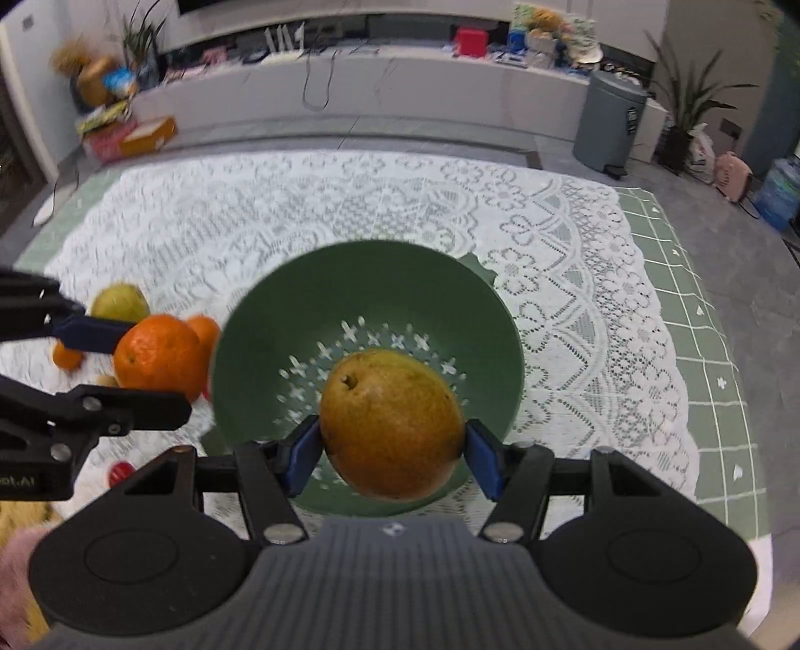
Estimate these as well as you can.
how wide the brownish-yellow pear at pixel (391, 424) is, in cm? 5.2cm.
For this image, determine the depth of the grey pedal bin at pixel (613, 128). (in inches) 43.9in.
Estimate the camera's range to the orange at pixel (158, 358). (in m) 0.133m.
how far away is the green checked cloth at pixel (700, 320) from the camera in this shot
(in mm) 333mm.
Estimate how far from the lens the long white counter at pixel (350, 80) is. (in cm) 139.0cm.
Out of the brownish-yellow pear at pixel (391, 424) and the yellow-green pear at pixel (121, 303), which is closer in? The brownish-yellow pear.
